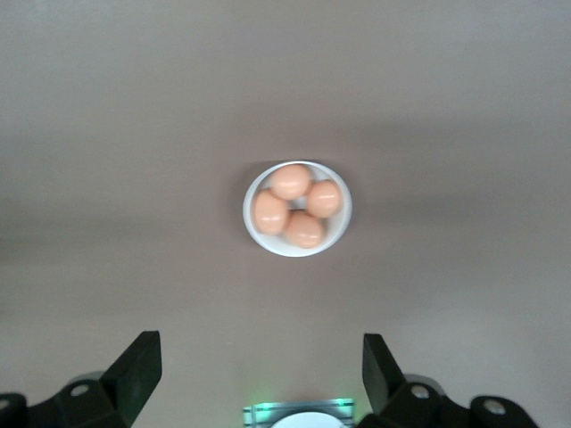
Pick the farther one: the spot at pixel <119, 308> or the spot at pixel <127, 86>.
[A] the spot at pixel <127, 86>
[B] the spot at pixel <119, 308>
B

What's the z-distance of the spot at pixel <441, 74> from the camera?
[A] 38.4 cm
[B] 25.6 cm
A

What is the distance between the spot at pixel <506, 21> and the spot at pixel <92, 97>, measured point to point?
[A] 118.3 cm
[B] 73.1 cm
[C] 45.2 cm
[D] 27.9 cm
C

is the spot at pixel <40, 320> more distant from the lens than the spot at pixel <92, 97>
[A] Yes
[B] No
A

Determine whether the spot at pixel <341, 78> is positioned at a distance of less than 20 cm from the camera.
[A] No
[B] Yes
A

What's the distance between the spot at pixel <119, 308> and the spot at pixel <40, 320>?
[A] 3.1 cm
[B] 11.4 cm
[C] 7.4 cm
[D] 4.8 cm
B

camera to the spot at pixel <506, 21> distance pls
[A] 21.5 cm
[B] 62.3 cm
[C] 106.2 cm
[D] 36.6 cm
D

How far is the spot at pixel <341, 78> from the spot at pixel <441, 74>?
[A] 11.3 cm
[B] 6.7 cm
A

